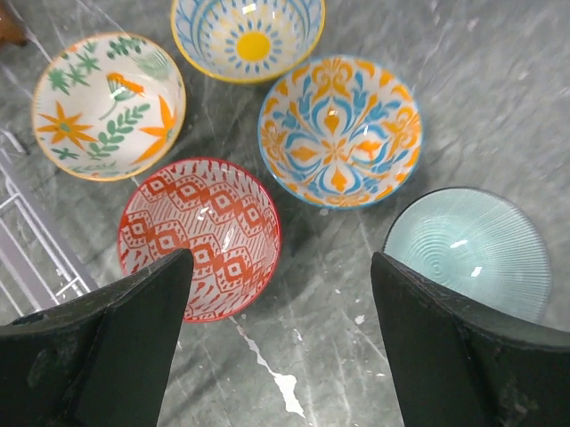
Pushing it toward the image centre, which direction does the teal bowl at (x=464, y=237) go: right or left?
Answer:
left
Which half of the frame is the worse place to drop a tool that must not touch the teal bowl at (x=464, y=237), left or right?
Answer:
right
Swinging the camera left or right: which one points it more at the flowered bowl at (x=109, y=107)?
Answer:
left
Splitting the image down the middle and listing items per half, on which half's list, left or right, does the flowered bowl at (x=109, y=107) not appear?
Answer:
right
